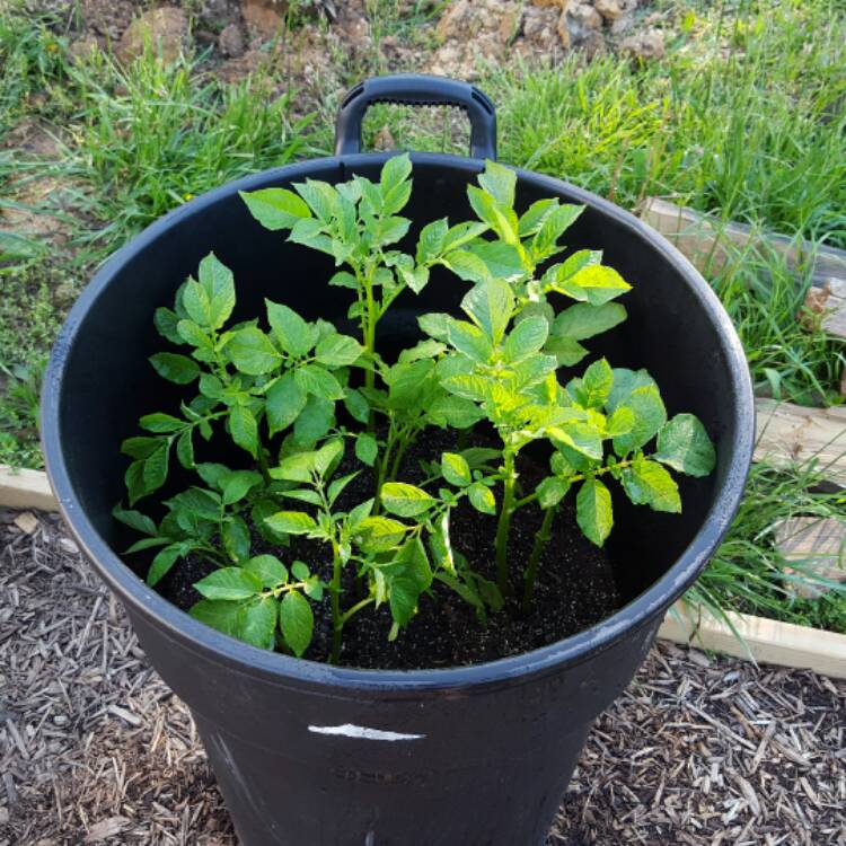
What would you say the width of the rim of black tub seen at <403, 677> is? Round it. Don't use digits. Two feet.
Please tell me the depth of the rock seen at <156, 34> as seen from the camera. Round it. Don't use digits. Eight feet.
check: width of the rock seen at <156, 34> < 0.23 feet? No.
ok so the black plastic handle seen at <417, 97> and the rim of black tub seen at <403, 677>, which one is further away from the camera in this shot The black plastic handle.
